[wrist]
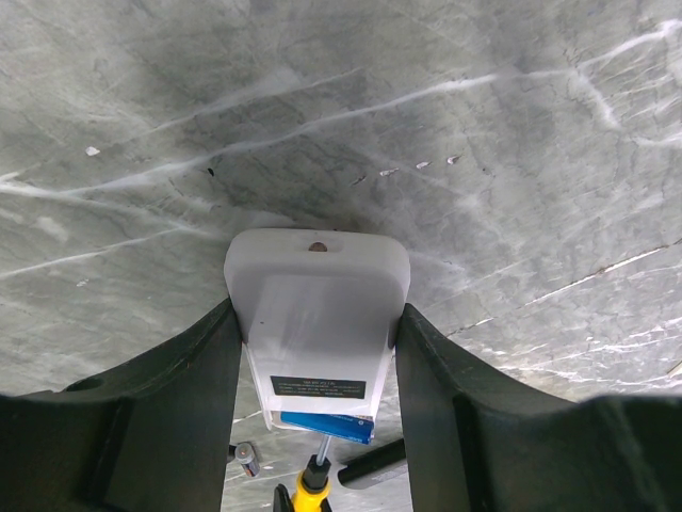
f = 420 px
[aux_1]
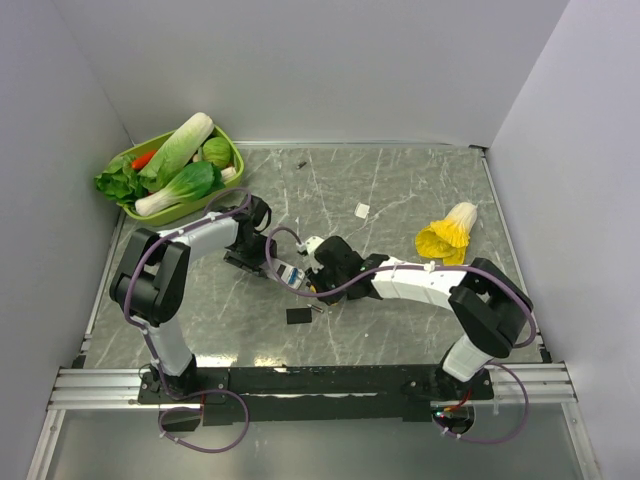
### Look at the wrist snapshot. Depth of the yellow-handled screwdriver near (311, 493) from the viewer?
Estimated at 230 millimeters.

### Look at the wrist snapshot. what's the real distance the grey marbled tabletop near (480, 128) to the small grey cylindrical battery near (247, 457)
Around 224 millimeters.

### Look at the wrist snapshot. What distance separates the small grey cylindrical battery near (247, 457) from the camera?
Close to 247 millimeters.

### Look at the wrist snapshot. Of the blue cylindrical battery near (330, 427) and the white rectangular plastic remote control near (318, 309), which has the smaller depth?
I'd say the white rectangular plastic remote control.

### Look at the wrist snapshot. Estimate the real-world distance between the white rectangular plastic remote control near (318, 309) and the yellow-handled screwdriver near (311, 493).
Estimated: 155 millimeters.

